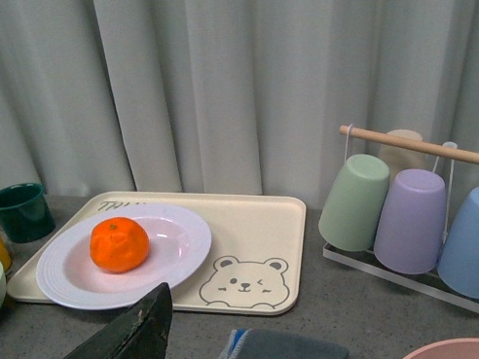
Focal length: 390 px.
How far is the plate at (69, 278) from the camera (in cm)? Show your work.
Physical size ~ 22.4 cm
Edges: (41, 290), (204, 221)
Apparent size = sqrt((204 - 41)**2 + (290 - 221)**2) = 177 px
Depth = focal length * physical size / apparent size = 390 * 22.4 / 177 = 49.4 cm
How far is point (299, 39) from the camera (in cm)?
54.7
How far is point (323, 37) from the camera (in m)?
0.54
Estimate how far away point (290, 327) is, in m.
0.45
